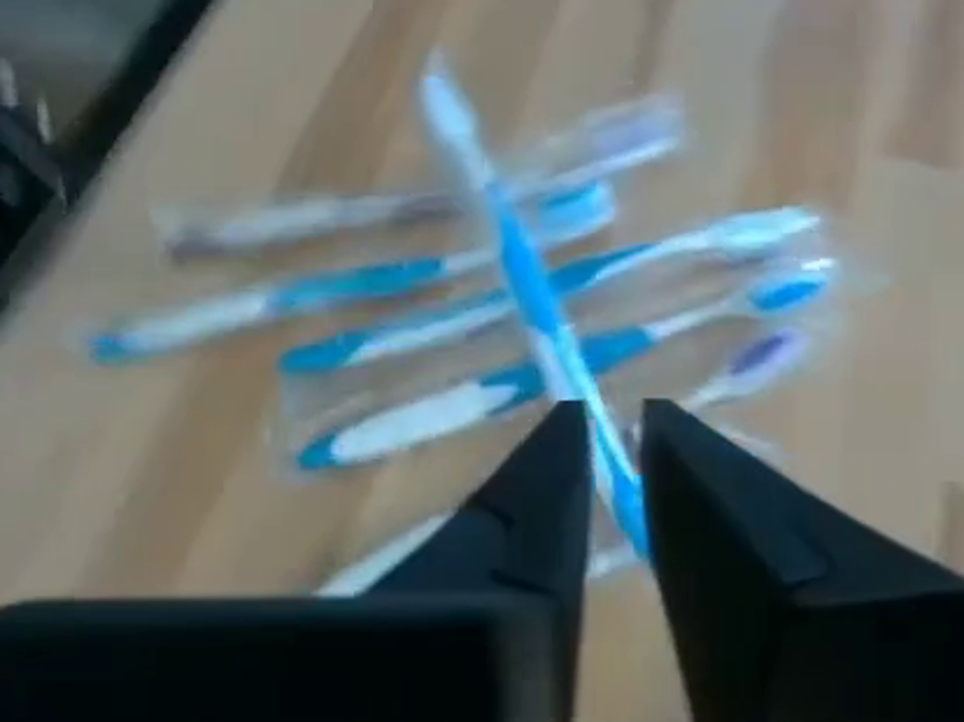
Ignoring sideways offset, the blue toothbrush at (478, 399) is ahead of the fingertips along the tool axis by 12.2 centimeters.
From the hand's current position, the blue toothbrush at (478, 399) is to the left.
